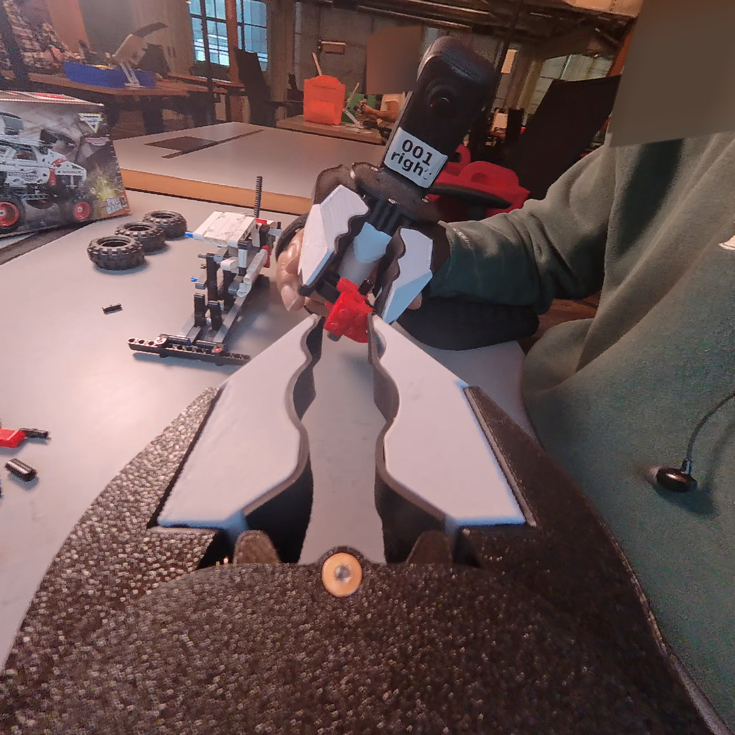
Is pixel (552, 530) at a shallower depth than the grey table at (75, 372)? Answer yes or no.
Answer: Yes
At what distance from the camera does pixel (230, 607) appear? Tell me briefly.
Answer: It's about 4.9 cm away.
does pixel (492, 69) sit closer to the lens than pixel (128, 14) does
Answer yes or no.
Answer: Yes
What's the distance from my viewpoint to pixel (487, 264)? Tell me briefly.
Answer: About 38.1 cm.
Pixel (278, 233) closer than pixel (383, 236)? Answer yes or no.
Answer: No
